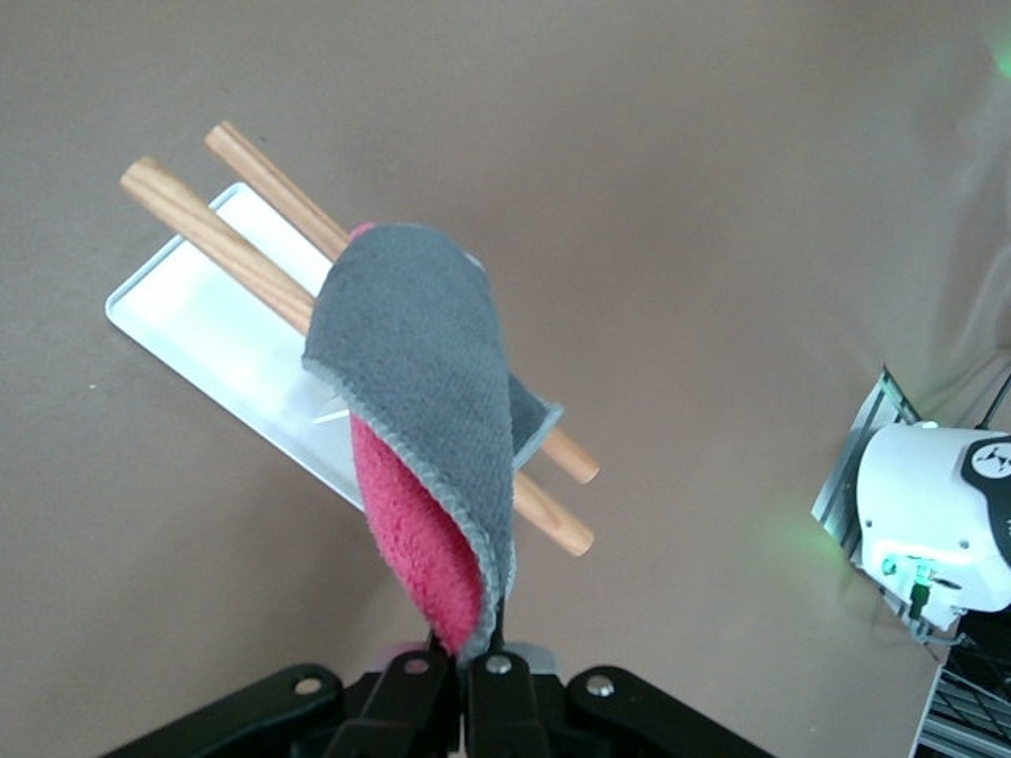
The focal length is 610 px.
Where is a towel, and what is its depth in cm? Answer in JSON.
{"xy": [405, 332], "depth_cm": 13.7}
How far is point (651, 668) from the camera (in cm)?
45.5
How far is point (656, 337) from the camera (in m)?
0.488
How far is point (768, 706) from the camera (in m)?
0.510
